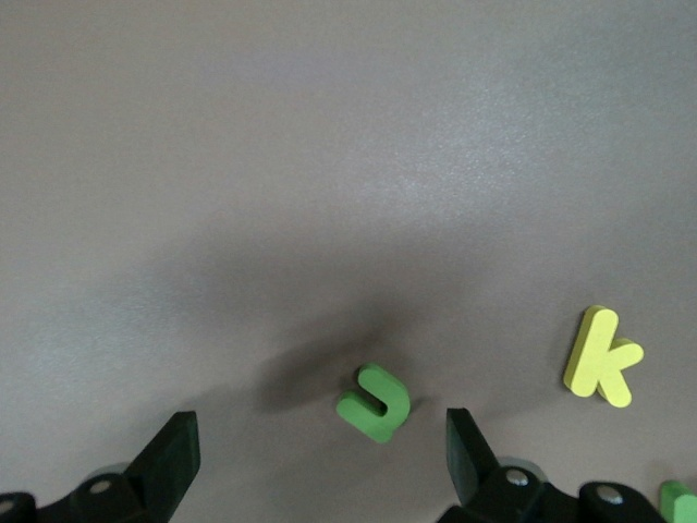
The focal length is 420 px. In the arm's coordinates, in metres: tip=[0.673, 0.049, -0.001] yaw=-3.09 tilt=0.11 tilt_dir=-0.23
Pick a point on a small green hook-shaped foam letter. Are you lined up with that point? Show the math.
Small green hook-shaped foam letter: at (376, 420)
Spot straight below the gripper: (325, 410)
Gap right in the image ~ 0.021 m
Gap up in the image ~ -0.001 m
Image right, in the arm's axes = (cos(yaw), sin(yaw)) = (cos(-3.09), sin(-3.09)) = (-0.999, -0.052)
Image up, in the arm's axes = (-sin(yaw), cos(yaw)) = (0.052, -0.999)
Move = gap right * image right + gap up * image up = 0.021 * (-0.999, -0.052) + (-0.001) * (0.052, -0.999) = (-0.021, 0.000) m
Target = tip + move = (0.673, 0.049) + (-0.021, 0.000) = (0.652, 0.049) m
Length of the move = sqrt((-0.021)**2 + 0.000**2) = 0.021 m
Lined up (within 0.02 m)? 0.021 >= 0.02, so no
